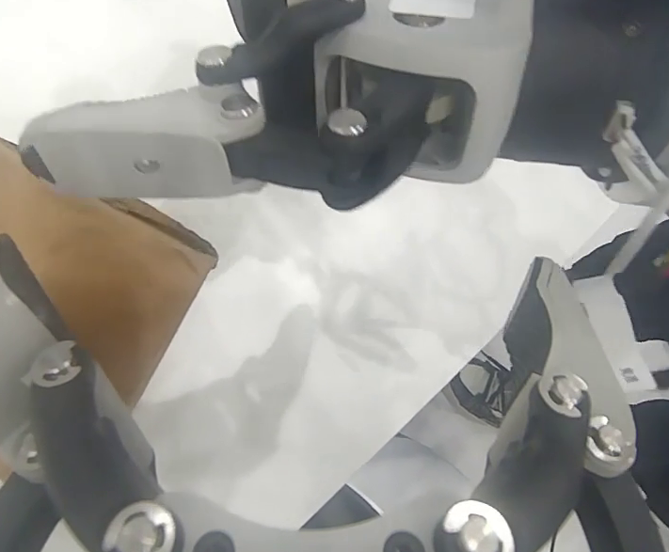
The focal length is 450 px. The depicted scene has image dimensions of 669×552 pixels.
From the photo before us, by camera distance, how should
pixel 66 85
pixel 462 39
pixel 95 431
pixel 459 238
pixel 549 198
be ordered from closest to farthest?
pixel 95 431 → pixel 462 39 → pixel 66 85 → pixel 459 238 → pixel 549 198

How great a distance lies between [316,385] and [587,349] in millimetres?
160

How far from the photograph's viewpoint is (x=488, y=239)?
30.1 cm

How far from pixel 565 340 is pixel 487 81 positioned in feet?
0.193

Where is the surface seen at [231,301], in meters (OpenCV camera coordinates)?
(-0.052, 0.013, 0.228)

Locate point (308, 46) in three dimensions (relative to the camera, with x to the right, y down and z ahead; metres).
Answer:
(-0.006, -0.051, 0.096)

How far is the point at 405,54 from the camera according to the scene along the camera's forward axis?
3.76 inches

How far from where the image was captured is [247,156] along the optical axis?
9.4cm

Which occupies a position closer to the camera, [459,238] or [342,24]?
[342,24]

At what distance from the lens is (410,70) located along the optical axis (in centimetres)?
9.7

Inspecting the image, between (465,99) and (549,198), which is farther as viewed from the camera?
(549,198)

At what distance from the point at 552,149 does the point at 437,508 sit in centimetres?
9.7

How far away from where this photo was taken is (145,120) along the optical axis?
8.9 centimetres

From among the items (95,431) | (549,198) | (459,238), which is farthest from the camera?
(549,198)

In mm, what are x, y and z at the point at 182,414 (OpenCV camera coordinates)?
(-71, 65, 211)

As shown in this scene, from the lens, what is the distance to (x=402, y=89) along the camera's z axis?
97mm

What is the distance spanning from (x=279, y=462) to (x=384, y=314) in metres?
0.096

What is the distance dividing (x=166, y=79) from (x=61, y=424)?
209 millimetres

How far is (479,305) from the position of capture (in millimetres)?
290

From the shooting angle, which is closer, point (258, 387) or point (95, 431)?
point (95, 431)

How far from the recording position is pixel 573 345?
98 millimetres

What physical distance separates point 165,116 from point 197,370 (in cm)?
15.2

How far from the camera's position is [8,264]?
8.9 cm
